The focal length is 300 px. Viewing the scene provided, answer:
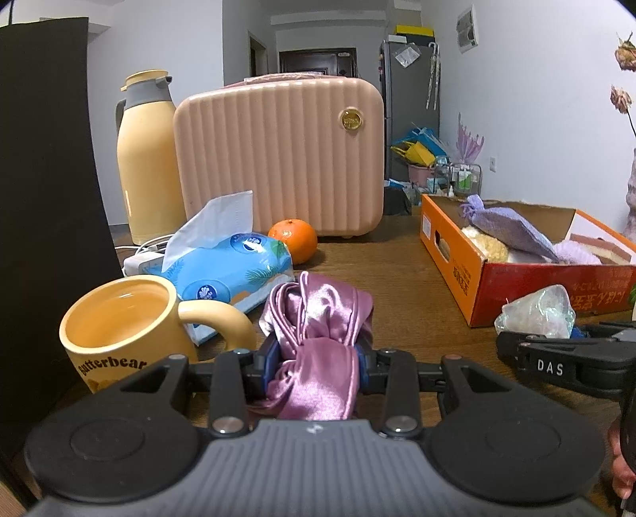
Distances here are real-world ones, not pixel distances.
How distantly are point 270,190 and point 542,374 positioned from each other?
0.381m

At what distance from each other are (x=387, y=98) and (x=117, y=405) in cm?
305.3

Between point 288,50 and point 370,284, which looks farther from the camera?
point 288,50

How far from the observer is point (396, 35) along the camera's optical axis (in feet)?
7.173

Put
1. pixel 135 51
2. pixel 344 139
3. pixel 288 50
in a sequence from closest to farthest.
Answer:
pixel 344 139 < pixel 135 51 < pixel 288 50

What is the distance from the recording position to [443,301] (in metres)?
0.297

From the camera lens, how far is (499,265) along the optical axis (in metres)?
0.217

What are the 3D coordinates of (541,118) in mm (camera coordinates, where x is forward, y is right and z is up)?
(991, 1087, 708)

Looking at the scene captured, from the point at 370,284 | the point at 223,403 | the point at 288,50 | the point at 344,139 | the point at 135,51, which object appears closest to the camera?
the point at 223,403

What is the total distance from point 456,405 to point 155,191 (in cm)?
50.3

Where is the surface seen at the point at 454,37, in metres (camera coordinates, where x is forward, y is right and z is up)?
(1.727, 1.162, 1.906)

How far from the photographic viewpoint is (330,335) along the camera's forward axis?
0.137 metres

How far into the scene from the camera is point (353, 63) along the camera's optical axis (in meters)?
3.771

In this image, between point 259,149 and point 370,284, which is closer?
point 370,284

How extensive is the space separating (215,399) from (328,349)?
5.9 centimetres

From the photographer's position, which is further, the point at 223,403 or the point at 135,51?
the point at 135,51

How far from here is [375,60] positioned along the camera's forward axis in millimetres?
3695

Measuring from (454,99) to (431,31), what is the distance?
98.9cm

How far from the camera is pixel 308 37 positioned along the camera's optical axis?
11.741 feet

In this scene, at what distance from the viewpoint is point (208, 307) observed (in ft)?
0.603

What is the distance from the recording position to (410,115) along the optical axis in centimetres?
256.7

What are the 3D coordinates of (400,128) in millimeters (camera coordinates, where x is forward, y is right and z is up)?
(2633, 839, 1349)

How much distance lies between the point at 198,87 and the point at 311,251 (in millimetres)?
2602
